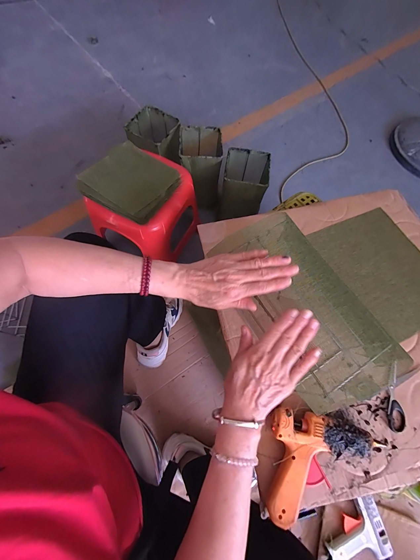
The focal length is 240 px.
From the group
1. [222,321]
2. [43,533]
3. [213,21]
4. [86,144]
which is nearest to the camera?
[43,533]

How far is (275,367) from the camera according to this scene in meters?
0.317

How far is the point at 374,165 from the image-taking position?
3.788 ft

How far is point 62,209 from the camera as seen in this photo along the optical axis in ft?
3.259

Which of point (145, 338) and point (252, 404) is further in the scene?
point (145, 338)

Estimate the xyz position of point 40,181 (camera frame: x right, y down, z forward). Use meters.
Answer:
(-0.687, -0.399, 0.978)

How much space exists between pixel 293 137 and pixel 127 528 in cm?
146.2

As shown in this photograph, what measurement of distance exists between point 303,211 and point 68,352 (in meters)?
0.592

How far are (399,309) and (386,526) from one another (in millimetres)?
601

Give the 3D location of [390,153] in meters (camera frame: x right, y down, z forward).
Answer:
(0.885, -0.621, 1.181)

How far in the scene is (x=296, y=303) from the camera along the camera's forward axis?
34.8cm

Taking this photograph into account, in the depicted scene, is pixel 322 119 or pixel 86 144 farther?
pixel 322 119

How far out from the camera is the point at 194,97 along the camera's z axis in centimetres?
128.9

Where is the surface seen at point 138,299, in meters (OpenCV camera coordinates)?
(-0.147, 0.040, 0.495)

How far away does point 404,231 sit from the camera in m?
0.593

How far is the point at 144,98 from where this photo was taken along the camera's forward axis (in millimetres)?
1272

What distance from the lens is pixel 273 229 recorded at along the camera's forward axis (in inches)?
16.16

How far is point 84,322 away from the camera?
0.420 meters

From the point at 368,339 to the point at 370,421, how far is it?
8.93 inches

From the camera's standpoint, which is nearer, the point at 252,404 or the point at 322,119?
the point at 252,404

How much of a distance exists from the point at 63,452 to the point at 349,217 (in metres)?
0.697

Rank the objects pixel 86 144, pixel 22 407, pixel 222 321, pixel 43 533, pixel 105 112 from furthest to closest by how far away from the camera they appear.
pixel 105 112 > pixel 86 144 > pixel 222 321 > pixel 22 407 > pixel 43 533

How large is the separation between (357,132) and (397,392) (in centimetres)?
130.7
